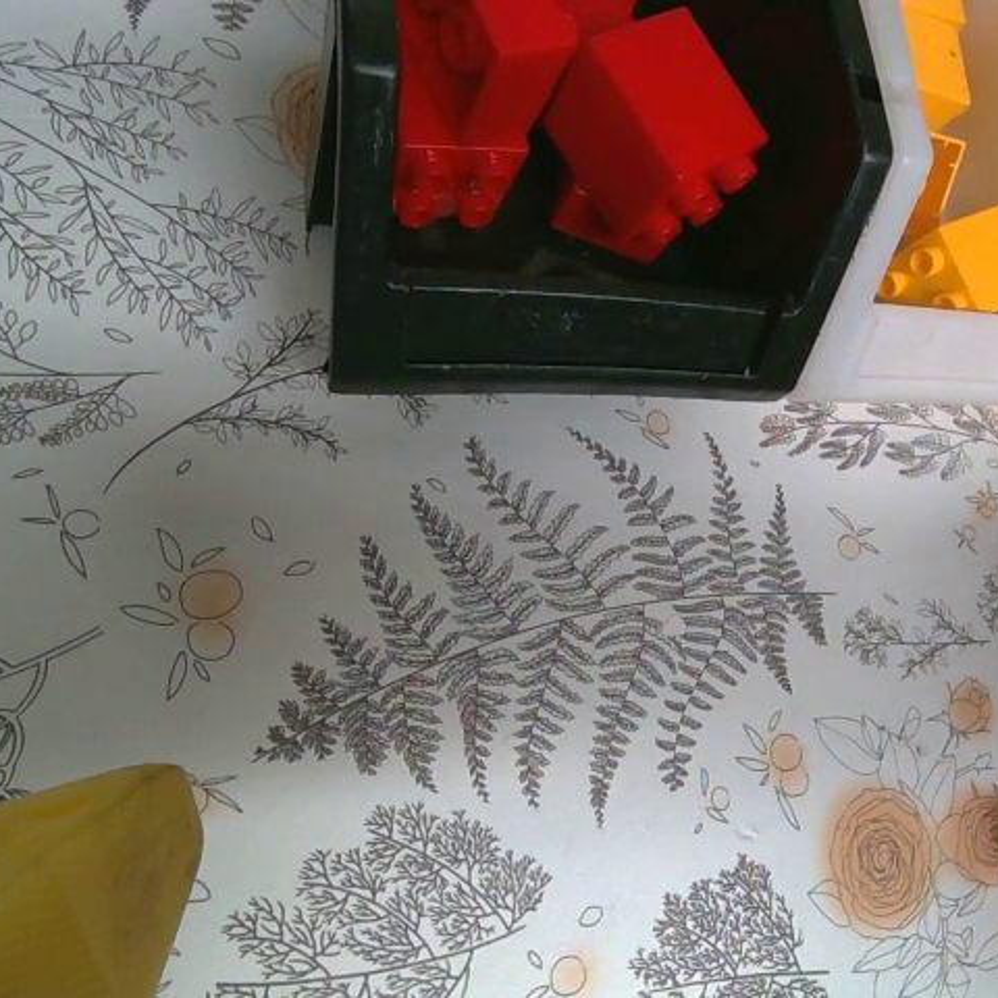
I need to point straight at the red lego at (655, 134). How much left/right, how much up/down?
0.6 inches right, 2.6 inches up
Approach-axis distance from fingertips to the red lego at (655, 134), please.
about 5.2 inches
